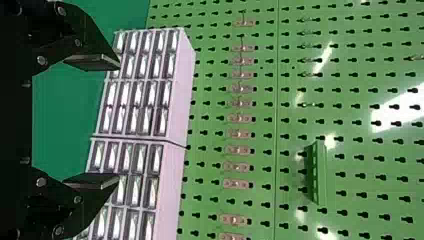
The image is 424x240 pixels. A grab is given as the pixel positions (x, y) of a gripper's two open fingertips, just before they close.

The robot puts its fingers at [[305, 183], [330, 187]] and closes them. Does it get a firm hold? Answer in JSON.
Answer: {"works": true}

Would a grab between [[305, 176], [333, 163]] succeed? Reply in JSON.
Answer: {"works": true}

